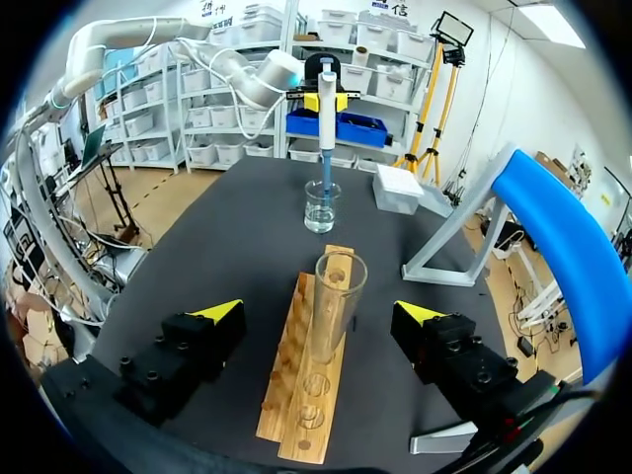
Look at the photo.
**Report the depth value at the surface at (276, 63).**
Looks like 37.1 centimetres.

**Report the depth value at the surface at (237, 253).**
Looks like 34.3 centimetres.

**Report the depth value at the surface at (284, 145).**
Looks like 177.3 centimetres.

